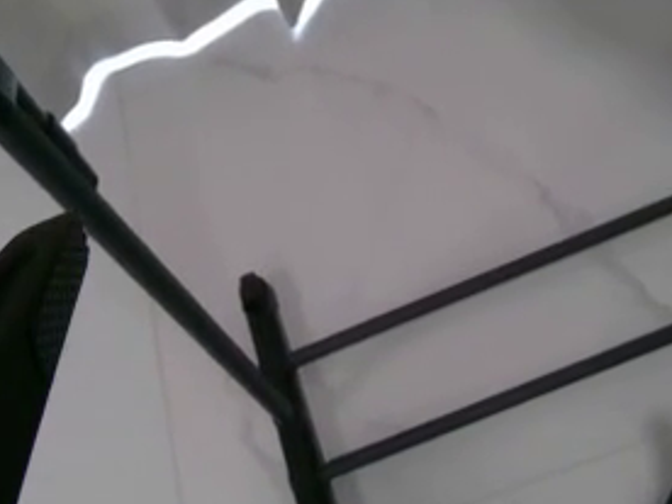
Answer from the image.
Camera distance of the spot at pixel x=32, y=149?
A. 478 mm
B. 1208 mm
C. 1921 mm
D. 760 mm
A
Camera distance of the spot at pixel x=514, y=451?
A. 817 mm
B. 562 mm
A
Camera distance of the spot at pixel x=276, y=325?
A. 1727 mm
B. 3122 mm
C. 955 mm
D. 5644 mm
C
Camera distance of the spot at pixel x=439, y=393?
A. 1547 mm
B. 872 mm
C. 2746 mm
B
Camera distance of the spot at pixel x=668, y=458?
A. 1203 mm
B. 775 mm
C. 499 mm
B
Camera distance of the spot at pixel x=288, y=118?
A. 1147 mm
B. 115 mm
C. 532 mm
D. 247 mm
A
